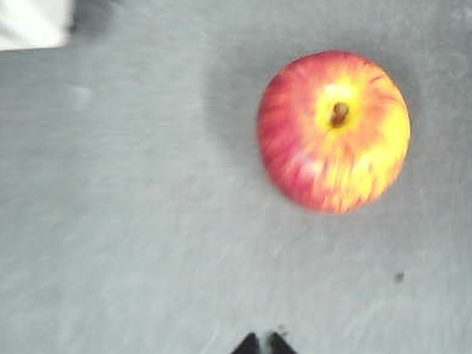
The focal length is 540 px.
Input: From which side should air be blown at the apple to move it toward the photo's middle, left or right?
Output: right
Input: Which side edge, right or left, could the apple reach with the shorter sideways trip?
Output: right
